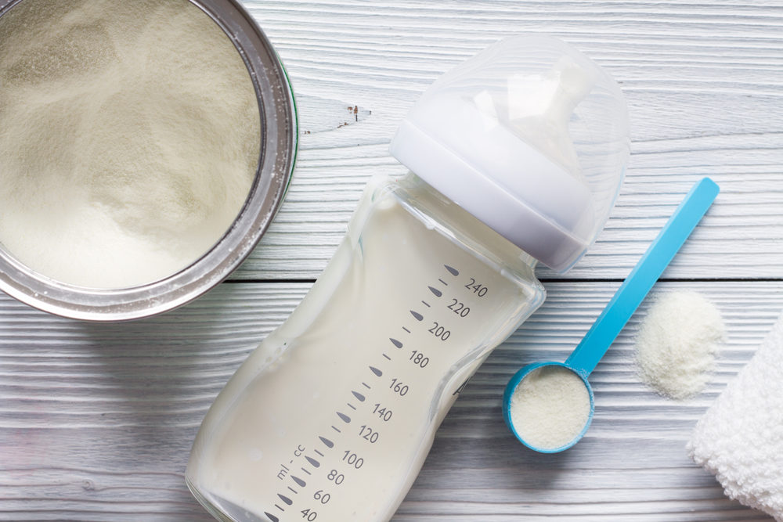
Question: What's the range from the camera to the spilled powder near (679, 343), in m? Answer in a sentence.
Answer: The spilled powder near (679, 343) has a depth from the camera of 0.291 m.

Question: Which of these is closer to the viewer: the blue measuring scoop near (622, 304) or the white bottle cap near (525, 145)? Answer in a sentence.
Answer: Checking the blue measuring scoop near (622, 304) against the white bottle cap near (525, 145), the one with less depth is the white bottle cap.

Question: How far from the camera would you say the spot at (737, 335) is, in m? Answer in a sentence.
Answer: Relative to the camera, the spot at (737, 335) sits at a depth of 0.302 m.

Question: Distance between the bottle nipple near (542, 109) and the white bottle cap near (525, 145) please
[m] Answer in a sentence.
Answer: The distance separating the bottle nipple near (542, 109) and the white bottle cap near (525, 145) is roughly 0.023 m.

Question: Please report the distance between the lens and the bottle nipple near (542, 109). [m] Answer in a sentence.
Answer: From the viewpoint of this photo, the bottle nipple near (542, 109) is 0.246 m away.

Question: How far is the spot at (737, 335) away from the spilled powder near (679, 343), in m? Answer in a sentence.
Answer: The vector from the spot at (737, 335) to the spilled powder near (679, 343) has a length of 0.028 m.

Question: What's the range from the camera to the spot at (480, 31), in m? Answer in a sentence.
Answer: From the look of it, the spot at (480, 31) is 0.291 m from the camera.

